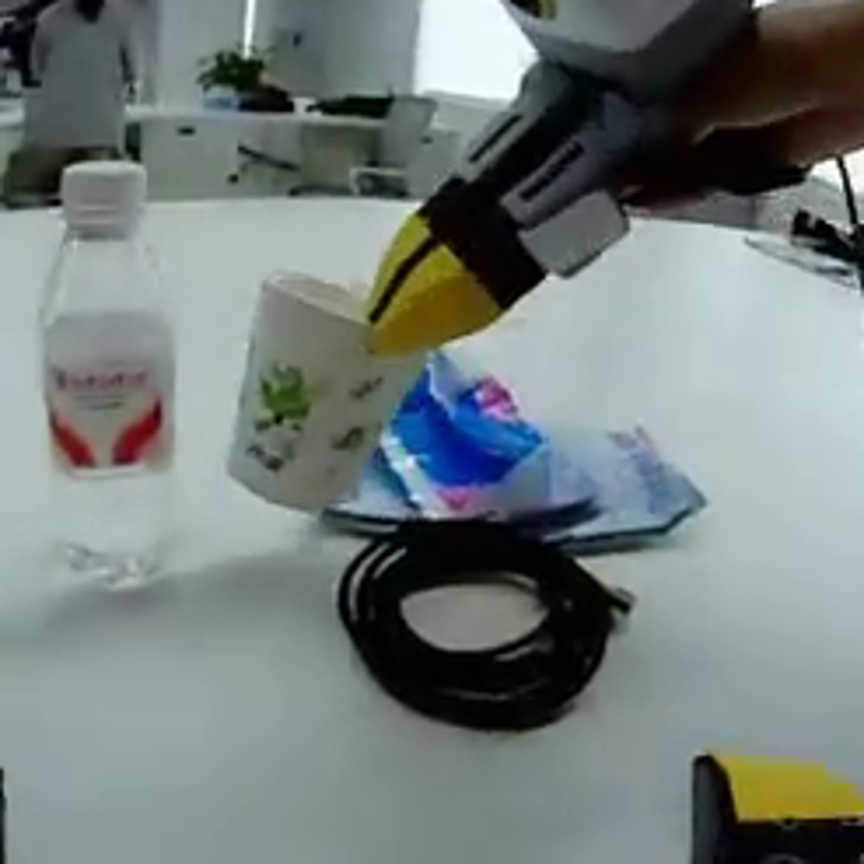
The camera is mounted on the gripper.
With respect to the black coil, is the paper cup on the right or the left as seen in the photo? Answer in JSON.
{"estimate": "left"}

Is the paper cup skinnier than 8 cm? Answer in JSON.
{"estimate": true}

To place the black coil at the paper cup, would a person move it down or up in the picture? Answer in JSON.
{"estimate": "up"}

